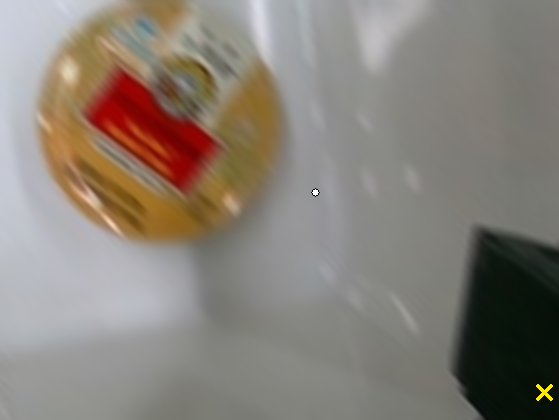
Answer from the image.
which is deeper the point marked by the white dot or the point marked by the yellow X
point marked by the white dot
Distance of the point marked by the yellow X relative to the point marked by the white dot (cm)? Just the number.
15.3
